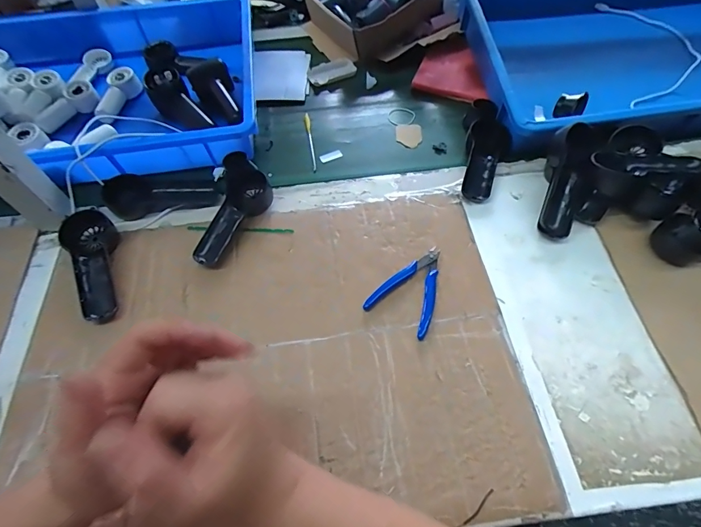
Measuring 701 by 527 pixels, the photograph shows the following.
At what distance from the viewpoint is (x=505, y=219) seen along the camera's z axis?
1.766 feet

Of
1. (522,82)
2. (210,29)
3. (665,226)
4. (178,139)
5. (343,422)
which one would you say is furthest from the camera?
(210,29)

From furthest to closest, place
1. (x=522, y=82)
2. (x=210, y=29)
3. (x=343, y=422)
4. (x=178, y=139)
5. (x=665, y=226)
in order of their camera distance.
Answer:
(x=210, y=29) → (x=522, y=82) → (x=178, y=139) → (x=665, y=226) → (x=343, y=422)

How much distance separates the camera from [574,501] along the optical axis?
0.366 meters

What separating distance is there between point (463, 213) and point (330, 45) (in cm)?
49.7

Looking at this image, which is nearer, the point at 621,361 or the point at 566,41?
the point at 621,361

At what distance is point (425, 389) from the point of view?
1.384 ft

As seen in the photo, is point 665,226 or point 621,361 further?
point 665,226

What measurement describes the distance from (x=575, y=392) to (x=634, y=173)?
0.290m

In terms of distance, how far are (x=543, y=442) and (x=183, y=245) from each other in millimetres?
479

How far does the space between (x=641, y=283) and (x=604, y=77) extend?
41.1cm

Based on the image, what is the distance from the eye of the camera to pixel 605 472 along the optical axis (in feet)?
1.235

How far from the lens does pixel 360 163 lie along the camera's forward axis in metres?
0.633

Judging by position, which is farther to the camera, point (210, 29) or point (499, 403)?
point (210, 29)

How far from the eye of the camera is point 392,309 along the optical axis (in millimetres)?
471

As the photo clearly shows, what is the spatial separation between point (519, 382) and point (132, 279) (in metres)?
0.480

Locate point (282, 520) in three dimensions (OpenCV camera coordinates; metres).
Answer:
(-0.042, 0.157, 0.240)

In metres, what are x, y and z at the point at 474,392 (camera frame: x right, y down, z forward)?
(0.133, 0.137, 0.418)

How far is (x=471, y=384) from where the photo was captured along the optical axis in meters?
0.422

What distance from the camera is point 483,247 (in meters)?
0.517

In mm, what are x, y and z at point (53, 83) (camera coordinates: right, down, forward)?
(-549, -332, 724)

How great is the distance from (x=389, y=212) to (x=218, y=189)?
0.256m

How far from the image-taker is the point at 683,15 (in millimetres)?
768
